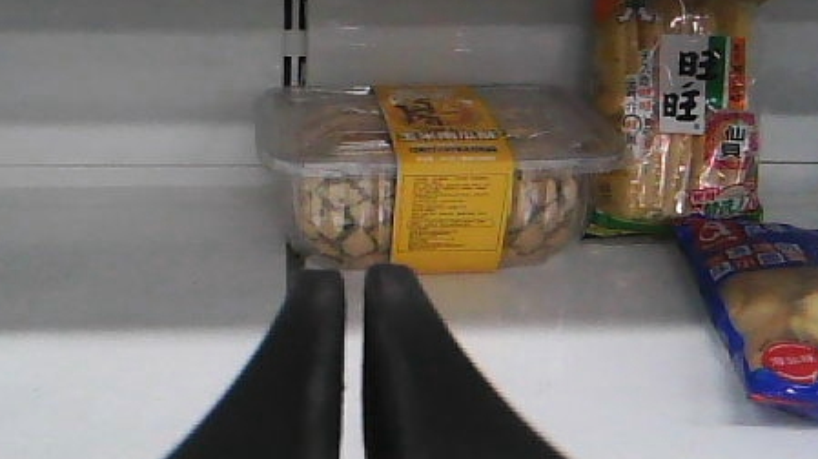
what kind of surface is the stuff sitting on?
It's on a white shelf, like a store display.

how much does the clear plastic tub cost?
Can't tell the tub's price from this photo.

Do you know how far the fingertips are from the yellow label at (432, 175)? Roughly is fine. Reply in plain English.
The distance from the fingertips to the yellow label at (432, 175) is 17 inches.

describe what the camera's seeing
A black two-fingered gripper is in front of a clear plastic tub of snacks with a yellow label, with a couple of packaged snack bags off to the right.

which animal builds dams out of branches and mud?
The beaver

